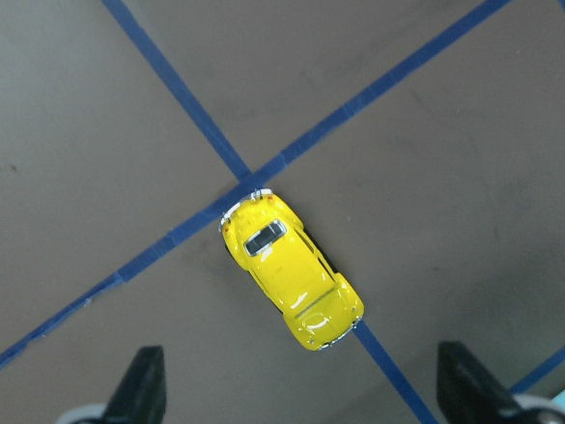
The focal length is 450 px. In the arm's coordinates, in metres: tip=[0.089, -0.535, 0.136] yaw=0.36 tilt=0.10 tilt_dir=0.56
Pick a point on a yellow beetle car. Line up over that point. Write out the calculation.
Yellow beetle car: at (268, 240)
Going straight down, the gripper lands at: (269, 281)
Offset right in the picture ~ 0.000 m
Offset up in the picture ~ 0.022 m
Picture right, in the arm's axes = (cos(yaw), sin(yaw)) = (cos(0.36), sin(0.36)) = (0.936, 0.352)
Picture up, in the arm's axes = (-sin(yaw), cos(yaw)) = (-0.352, 0.936)
Move = offset right * picture right + offset up * picture up = 0.000 * (0.936, 0.352) + 0.022 * (-0.352, 0.936) = (-0.008, 0.021) m
New position = tip + move = (0.089, -0.535) + (-0.008, 0.021) = (0.081, -0.514) m
Length of the move = sqrt((-0.008)**2 + 0.021**2) = 0.022 m
Lined up to begin with (within 0.02 m)? 0.022 >= 0.02, so no
